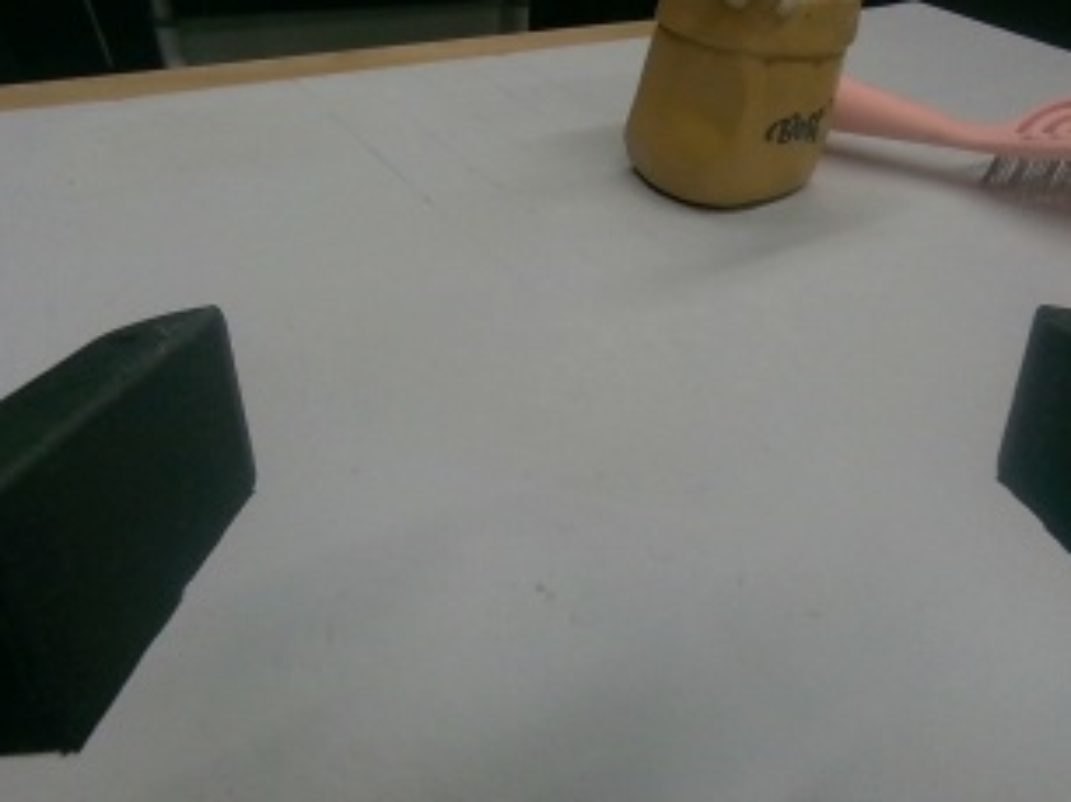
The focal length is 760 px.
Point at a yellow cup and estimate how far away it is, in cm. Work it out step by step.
Pixel: (729, 113)
Opposite edges: (648, 58), (827, 105)
Size in the image = sqrt((827 - 648)^2 + (105 - 58)^2) = 185 px
Actual size ≈ 7.1 cm
Distance from the camera = focal length * actual size / size in the image = 760 * 7.1 / 185 = 29.2 cm
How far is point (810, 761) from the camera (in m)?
0.14
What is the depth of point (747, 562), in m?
0.17
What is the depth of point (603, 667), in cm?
14.6
